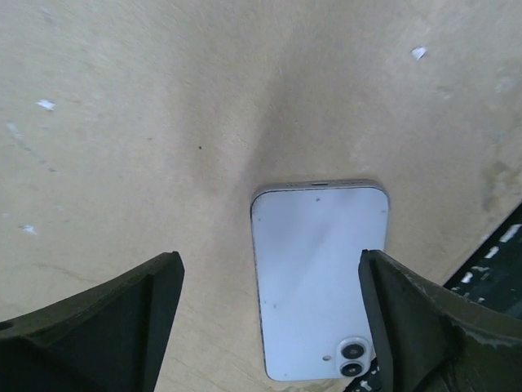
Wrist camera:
To bring the tool in line with the phone near 320,220, nudge it right.
